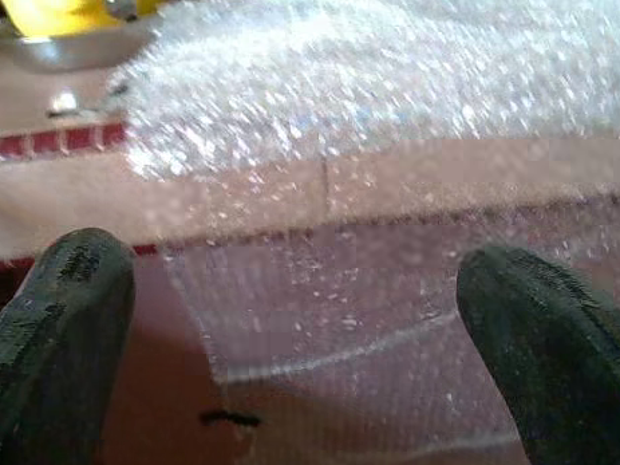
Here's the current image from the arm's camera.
### How far away from the viewer does the surface at x=580, y=243 sit, in millimetres?
348 millimetres

### I'd like to know which is nearer the camera: the surface at x=449, y=95 or the surface at x=287, y=257.
the surface at x=449, y=95

### I'm checking: the surface at x=217, y=264 further than 240 millimetres from the camera? Yes or no?
yes

### The surface at x=510, y=252 is how far from the camera, in millimetres?
98 millimetres

### If I drew a straight line from the surface at x=589, y=34 to the surface at x=449, y=95, how long would it be, in millimetres?
100 millimetres

### what depth is the surface at x=589, y=34 at
Use millimetres.
316 millimetres

